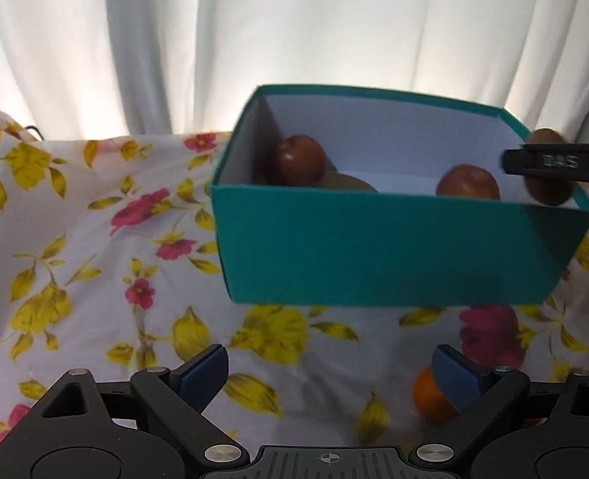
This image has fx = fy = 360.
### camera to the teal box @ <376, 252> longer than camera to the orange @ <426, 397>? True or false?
true

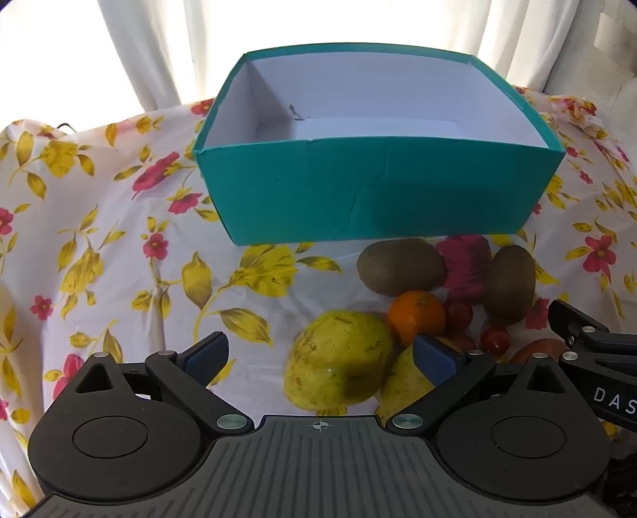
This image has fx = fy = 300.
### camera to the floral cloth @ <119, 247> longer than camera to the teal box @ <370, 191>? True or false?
true

